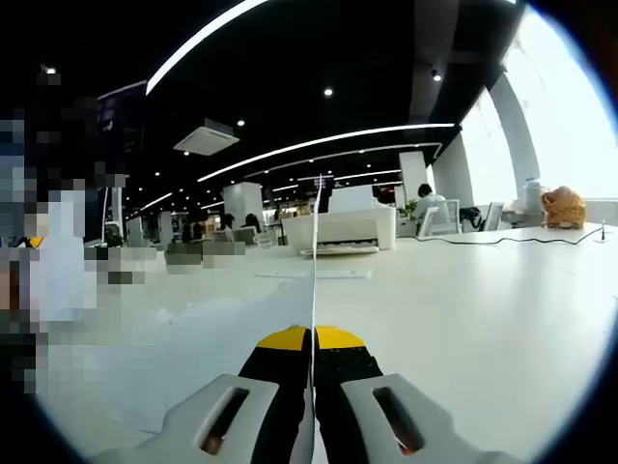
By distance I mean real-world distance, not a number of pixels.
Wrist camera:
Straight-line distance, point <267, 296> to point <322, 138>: 4.16 metres.
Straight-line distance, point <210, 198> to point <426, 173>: 6.24 metres.
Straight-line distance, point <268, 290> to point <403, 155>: 5.77 metres.
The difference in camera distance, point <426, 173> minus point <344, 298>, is 4.40 metres.
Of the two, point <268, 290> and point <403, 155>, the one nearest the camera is point <268, 290>.
